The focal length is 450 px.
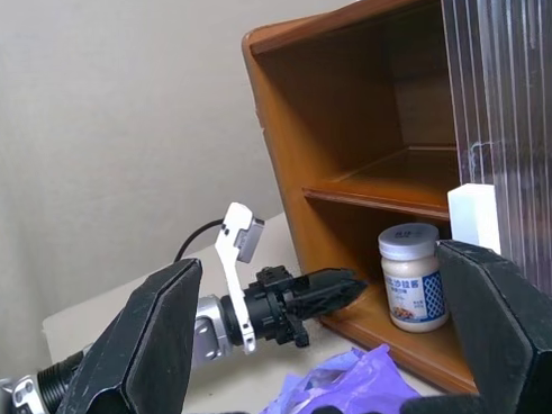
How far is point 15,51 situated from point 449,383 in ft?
2.23

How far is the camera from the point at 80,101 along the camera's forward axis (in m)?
0.68

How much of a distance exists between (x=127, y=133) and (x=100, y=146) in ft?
0.16

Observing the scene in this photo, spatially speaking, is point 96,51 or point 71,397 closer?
point 71,397

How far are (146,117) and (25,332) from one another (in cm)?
39.6

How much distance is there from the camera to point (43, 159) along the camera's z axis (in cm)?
66.7

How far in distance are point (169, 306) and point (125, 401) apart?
0.02 metres

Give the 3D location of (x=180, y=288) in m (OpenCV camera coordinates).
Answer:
(-0.019, 0.017, 0.088)

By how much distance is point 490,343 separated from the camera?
0.08 meters

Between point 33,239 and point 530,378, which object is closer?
point 530,378

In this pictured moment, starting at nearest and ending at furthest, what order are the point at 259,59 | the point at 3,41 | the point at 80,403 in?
the point at 80,403, the point at 259,59, the point at 3,41

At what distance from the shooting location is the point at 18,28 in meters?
0.62

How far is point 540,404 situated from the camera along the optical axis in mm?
66

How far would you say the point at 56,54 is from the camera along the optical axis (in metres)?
0.65

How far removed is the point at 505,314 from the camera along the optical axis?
0.236 feet

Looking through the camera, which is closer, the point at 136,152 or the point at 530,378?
the point at 530,378

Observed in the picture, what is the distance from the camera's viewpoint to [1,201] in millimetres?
641

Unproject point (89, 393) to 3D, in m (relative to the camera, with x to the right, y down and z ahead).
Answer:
(-0.027, 0.027, 0.061)

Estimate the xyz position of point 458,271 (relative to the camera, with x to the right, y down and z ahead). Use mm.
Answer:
(38, 14, 92)

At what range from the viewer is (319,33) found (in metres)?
0.26

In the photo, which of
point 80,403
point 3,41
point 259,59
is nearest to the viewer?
point 80,403

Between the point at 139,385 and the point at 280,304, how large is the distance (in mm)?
253

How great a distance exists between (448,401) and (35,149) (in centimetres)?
72.3
